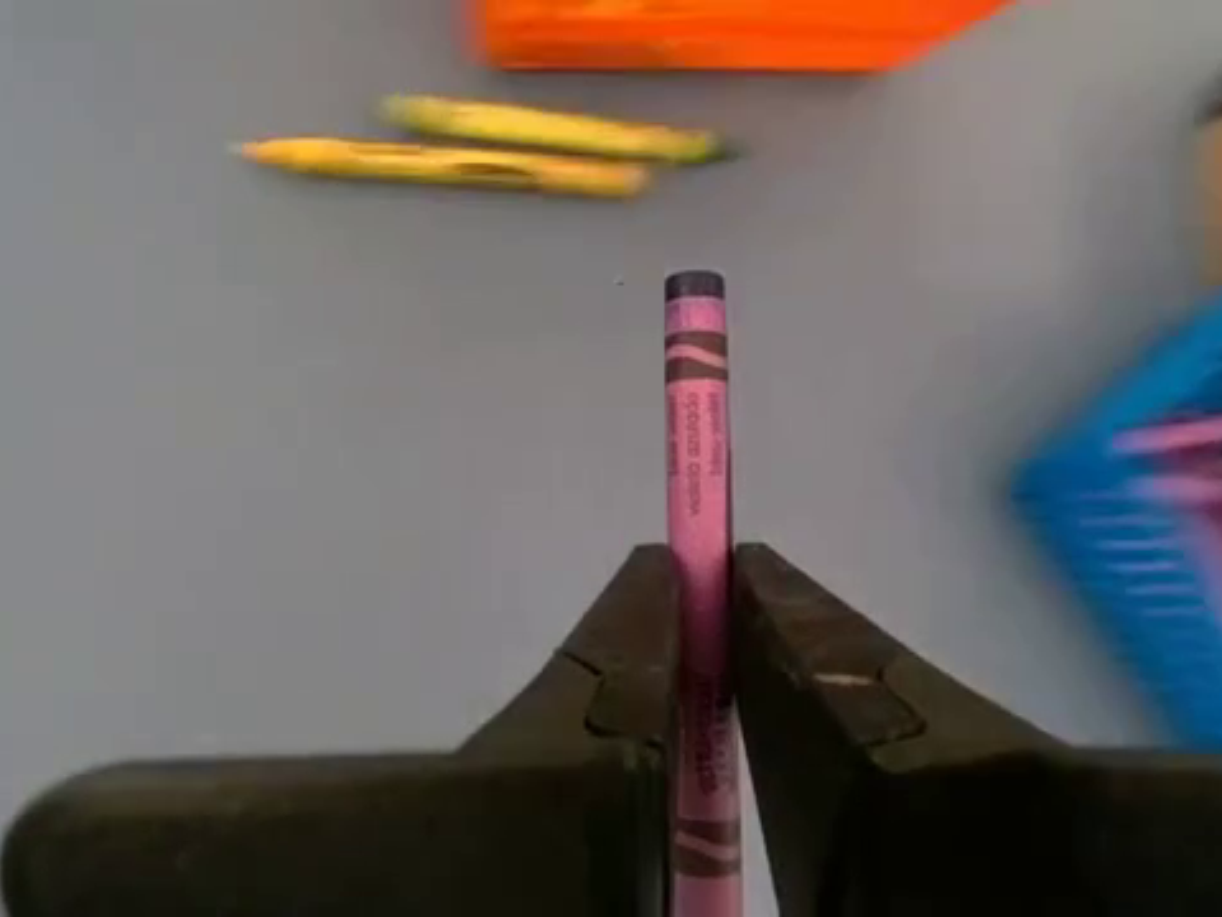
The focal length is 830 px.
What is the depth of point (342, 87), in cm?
20.4
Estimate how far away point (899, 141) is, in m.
0.245
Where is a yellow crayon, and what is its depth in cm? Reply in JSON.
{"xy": [490, 123], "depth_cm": 20.5}
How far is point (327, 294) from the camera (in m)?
0.196
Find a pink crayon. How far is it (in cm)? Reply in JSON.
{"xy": [706, 854], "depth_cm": 9.7}
